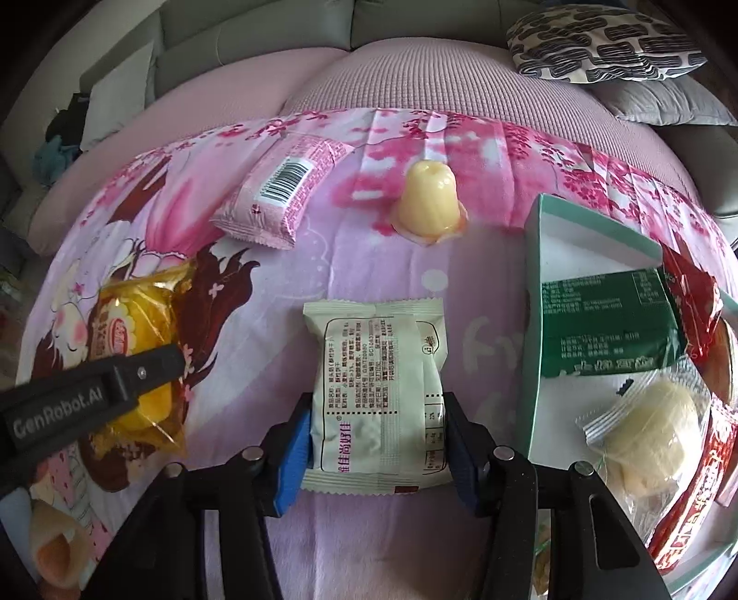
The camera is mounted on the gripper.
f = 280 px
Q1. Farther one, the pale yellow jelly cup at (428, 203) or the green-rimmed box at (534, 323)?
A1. the pale yellow jelly cup

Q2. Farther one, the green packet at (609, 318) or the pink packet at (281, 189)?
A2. the pink packet

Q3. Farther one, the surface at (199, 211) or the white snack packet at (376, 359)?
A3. the surface at (199, 211)

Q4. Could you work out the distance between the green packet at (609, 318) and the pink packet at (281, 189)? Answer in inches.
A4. approximately 7.0 in

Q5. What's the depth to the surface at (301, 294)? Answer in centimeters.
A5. approximately 14.5 cm

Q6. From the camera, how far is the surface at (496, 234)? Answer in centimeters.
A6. approximately 15.4 cm

